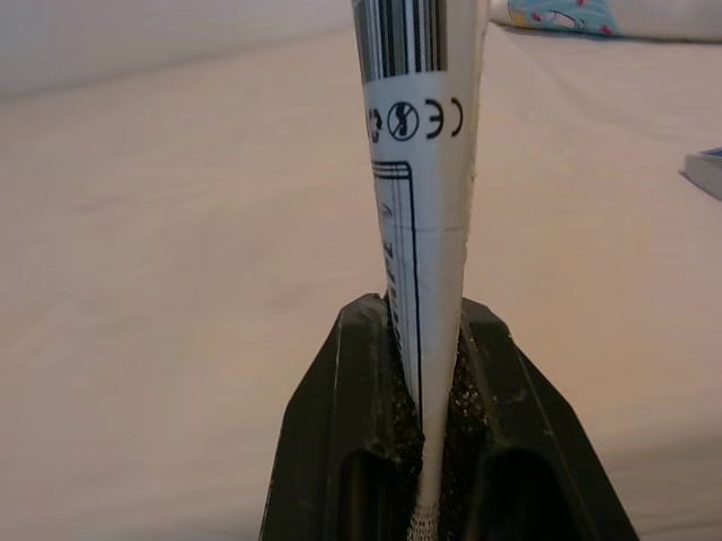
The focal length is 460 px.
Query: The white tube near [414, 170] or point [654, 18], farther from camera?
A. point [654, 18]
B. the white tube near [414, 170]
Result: A.
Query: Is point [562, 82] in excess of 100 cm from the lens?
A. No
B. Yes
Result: A.
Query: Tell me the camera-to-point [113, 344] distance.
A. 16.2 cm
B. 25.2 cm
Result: B.
